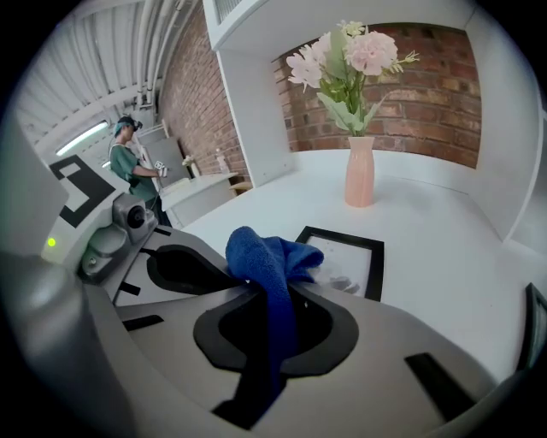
Is the cloth @ (272, 257) more than 2 inches from where the picture was taken? (yes/no) Yes
How much distance separates the camera from the spot at pixel (328, 251)? 6.0 inches
Find the difference in distance from the camera, the spot at pixel (192, 228) versus the spot at pixel (385, 222). 4.8 inches
What depth does the camera see the spot at pixel (229, 165) at? 41.0 inches
The spot at pixel (367, 117) — depth? 5.7 inches
How far is the spot at pixel (243, 106) from me, looking through this camera? 12.9 inches
How far into the scene is the spot at pixel (183, 133), counting from the camera? 55.1 inches
What's the 3D distance the spot at pixel (192, 228) to the spot at pixel (367, 117)? 17.0 inches
